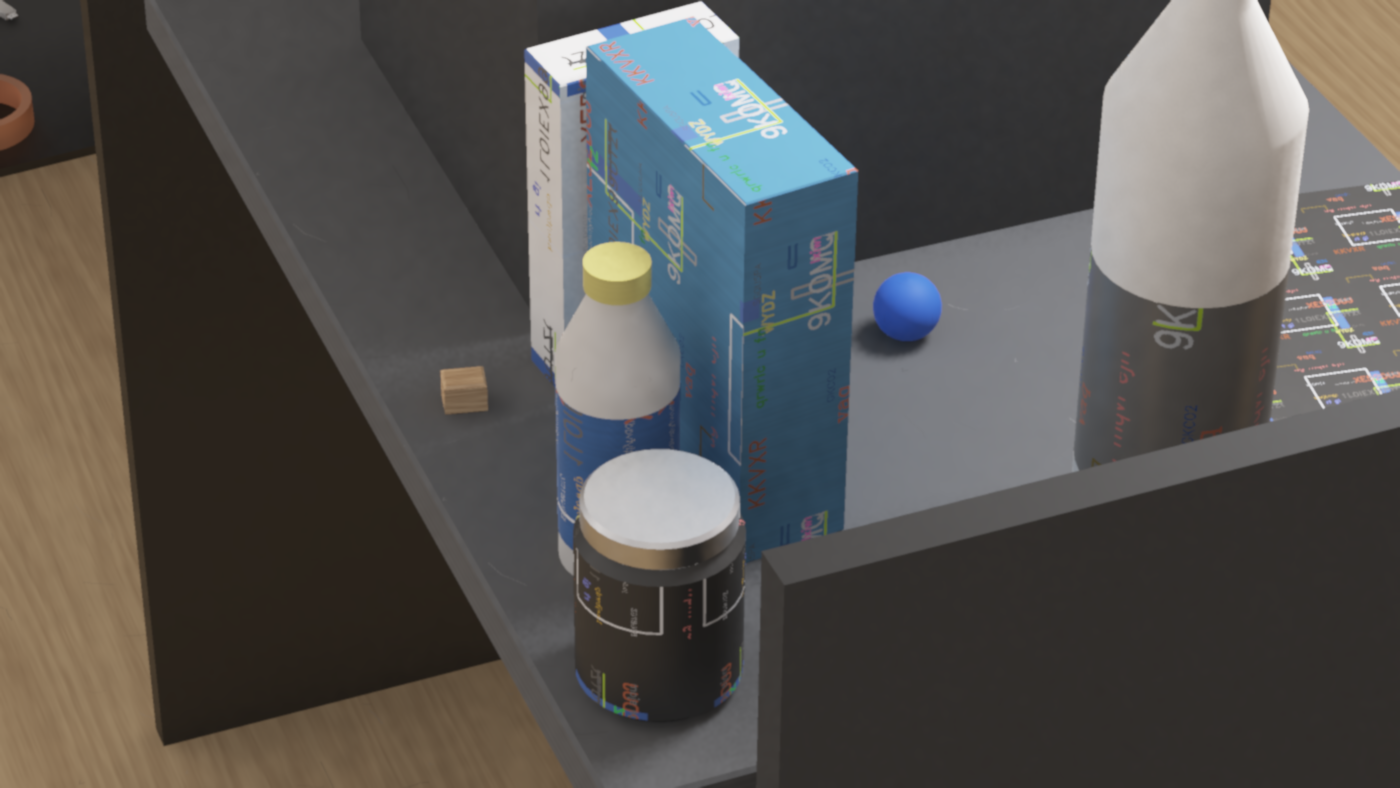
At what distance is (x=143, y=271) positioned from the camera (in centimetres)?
240.1

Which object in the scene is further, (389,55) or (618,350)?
(389,55)

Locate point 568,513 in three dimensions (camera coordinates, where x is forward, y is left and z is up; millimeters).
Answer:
(1717, 60, -54)

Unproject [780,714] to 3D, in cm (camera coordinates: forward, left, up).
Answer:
(133.6, -2.8, -11.3)

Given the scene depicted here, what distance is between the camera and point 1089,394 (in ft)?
5.60

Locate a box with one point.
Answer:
(734, 263)

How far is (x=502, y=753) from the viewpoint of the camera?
263.1 cm

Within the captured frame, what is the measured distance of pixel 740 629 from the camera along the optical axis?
165.0 centimetres

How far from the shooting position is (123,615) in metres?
2.75

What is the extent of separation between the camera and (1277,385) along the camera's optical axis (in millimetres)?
1838

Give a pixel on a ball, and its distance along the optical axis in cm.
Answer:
(907, 306), 186.3 cm

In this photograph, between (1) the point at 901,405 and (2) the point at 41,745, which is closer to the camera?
(1) the point at 901,405

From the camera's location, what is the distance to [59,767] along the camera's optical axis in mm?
2616

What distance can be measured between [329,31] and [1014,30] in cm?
42.9

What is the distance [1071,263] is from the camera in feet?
6.37

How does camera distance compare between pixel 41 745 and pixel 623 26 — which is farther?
pixel 41 745

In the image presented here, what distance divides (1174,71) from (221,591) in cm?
114.4

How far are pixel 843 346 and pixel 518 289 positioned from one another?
0.889 feet

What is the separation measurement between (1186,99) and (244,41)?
0.69 m
